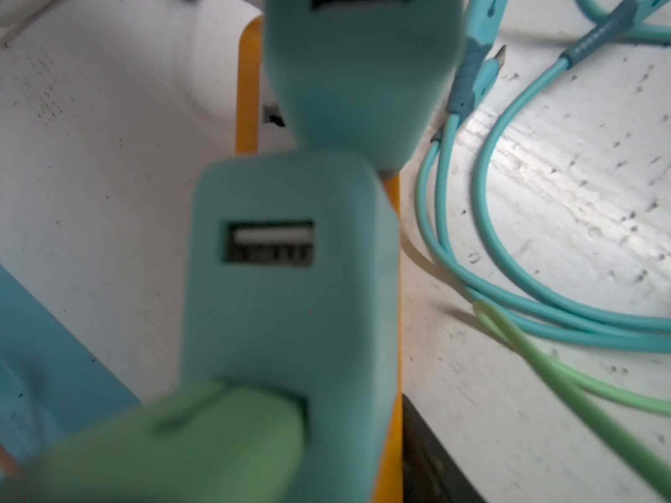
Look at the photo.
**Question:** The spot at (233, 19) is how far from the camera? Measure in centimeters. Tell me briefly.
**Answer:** The spot at (233, 19) has a depth from the camera of 12.1 cm.

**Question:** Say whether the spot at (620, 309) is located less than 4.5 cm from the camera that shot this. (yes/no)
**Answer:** No.

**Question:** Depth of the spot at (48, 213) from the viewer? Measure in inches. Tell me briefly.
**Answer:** Relative to the camera, the spot at (48, 213) sits at a depth of 5.3 in.

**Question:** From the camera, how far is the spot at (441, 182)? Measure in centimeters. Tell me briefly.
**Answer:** From where the picture was taken, the spot at (441, 182) is about 10.0 cm away.

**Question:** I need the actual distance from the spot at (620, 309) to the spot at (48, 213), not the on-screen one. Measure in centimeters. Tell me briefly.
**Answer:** The spot at (620, 309) and the spot at (48, 213) are 24.1 cm apart.

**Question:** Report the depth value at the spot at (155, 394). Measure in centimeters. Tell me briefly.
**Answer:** The spot at (155, 394) has a depth from the camera of 11.9 cm.

